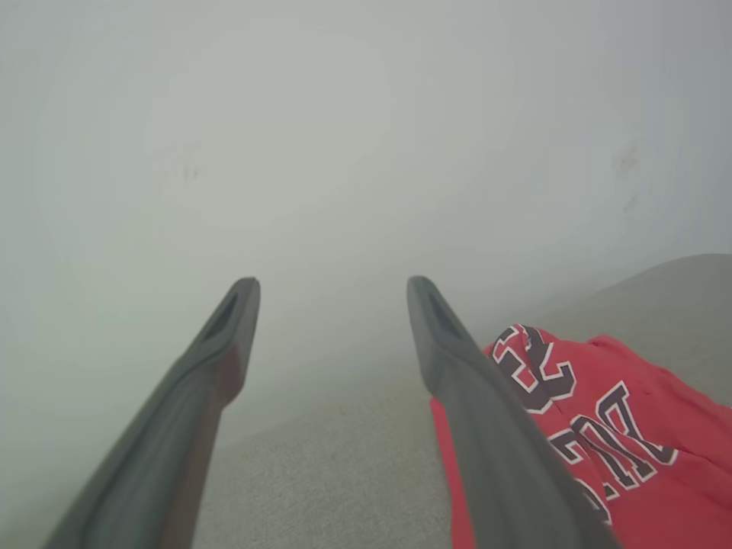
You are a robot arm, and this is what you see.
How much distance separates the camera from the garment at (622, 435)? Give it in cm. 26.6cm
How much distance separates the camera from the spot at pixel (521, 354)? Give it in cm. 30.7cm
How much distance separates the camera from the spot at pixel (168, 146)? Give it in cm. 40.6cm
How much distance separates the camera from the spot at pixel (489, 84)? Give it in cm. 52.8cm
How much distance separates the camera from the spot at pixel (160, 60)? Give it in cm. 37.8cm
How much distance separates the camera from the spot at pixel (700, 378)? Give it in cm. 34.2cm
